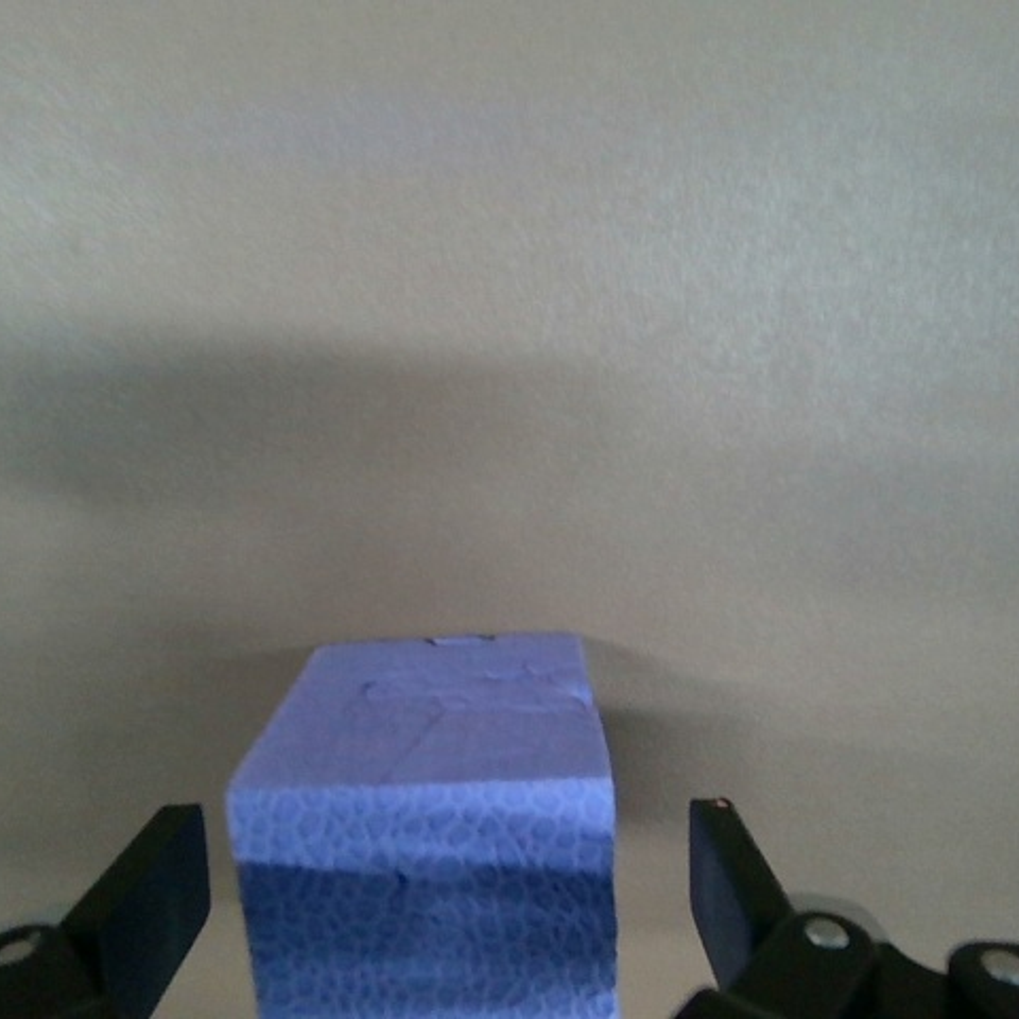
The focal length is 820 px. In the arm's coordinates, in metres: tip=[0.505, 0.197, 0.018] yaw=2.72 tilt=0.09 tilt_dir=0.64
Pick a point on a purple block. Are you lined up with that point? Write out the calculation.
Purple block: pixel (421, 805)
Going straight down, the gripper lands at: (449, 811)
Error right in the picture ≈ 0.000 m
Error up in the picture ≈ 0.023 m
Picture right, in the arm's axes = (cos(yaw), sin(yaw)) = (cos(2.72), sin(2.72)) = (-0.912, 0.409)
Picture up, in the arm's axes = (-sin(yaw), cos(yaw)) = (-0.409, -0.912)
Move = error right × picture right + error up × picture up = 0.000 × (-0.912, 0.409) + 0.023 × (-0.409, -0.912) = (-0.009, -0.021) m
New position = tip + move = (0.505, 0.197) + (-0.009, -0.021) = (0.496, 0.176) m
Distance to move = √((-0.009)² + (-0.021)²) = 0.023 m
Lined up (within 0.02 m)? 0.023 ≥ 0.02, so no
